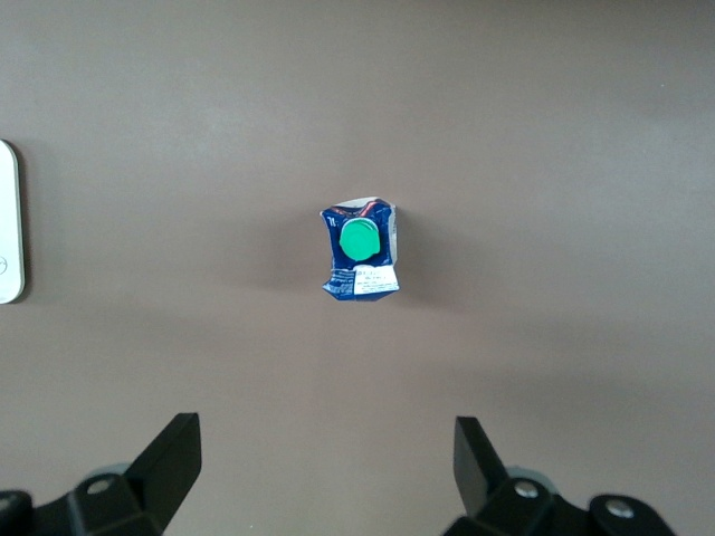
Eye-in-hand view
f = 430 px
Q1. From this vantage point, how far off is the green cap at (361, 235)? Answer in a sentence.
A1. The green cap at (361, 235) lies at roughly 344 mm from the camera.

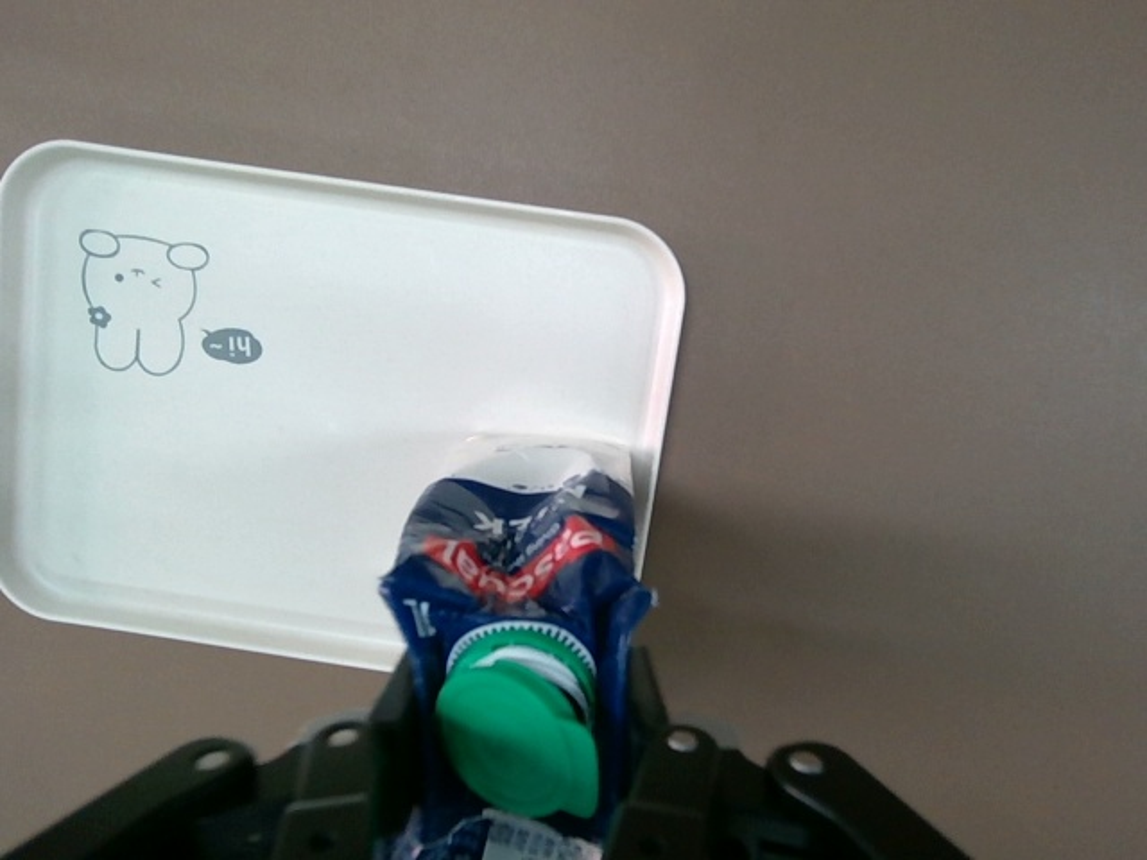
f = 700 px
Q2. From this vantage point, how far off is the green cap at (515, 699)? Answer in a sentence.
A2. The green cap at (515, 699) lies at roughly 125 mm from the camera.

